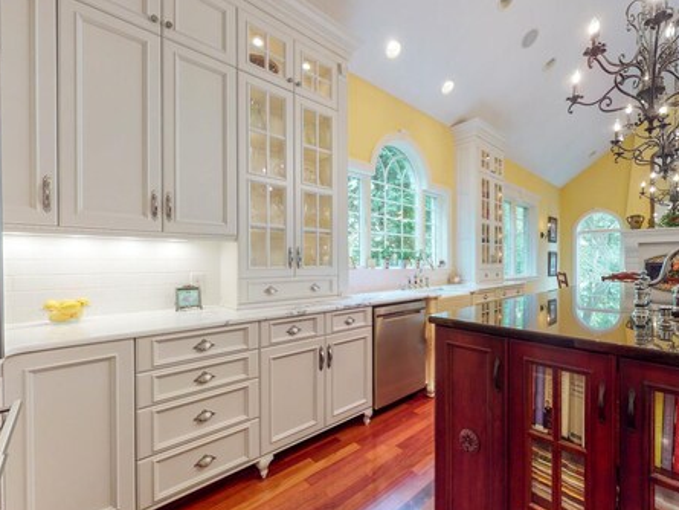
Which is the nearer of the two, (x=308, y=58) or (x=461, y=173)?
(x=308, y=58)

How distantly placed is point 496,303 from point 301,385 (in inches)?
51.4

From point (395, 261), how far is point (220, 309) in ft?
6.70

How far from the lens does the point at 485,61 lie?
3.73m

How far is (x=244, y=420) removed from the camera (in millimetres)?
2073

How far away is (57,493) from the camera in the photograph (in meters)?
1.63

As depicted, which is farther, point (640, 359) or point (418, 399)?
point (418, 399)

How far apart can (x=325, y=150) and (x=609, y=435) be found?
2415mm

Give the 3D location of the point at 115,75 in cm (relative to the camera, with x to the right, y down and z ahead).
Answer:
(-104, -85, 194)

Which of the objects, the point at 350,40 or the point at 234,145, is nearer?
the point at 234,145

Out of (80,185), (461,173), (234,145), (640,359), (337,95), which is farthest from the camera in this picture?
(461,173)

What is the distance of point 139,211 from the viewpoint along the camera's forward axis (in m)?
2.01

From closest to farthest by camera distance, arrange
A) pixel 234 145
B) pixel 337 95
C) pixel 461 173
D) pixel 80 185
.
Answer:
pixel 80 185, pixel 234 145, pixel 337 95, pixel 461 173

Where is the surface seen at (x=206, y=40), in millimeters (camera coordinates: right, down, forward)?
(-714, -1200, 2213)

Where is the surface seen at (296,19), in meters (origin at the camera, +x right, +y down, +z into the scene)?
(-0.26, -1.59, 2.56)

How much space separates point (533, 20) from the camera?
3.54 meters

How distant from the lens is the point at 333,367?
8.16ft

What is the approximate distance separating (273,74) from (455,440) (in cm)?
237

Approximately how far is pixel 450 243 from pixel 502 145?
1.78m

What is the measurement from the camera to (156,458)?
1.81 metres

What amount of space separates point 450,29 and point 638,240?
228 inches

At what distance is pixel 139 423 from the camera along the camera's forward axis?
1774 millimetres

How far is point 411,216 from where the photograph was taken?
4118mm
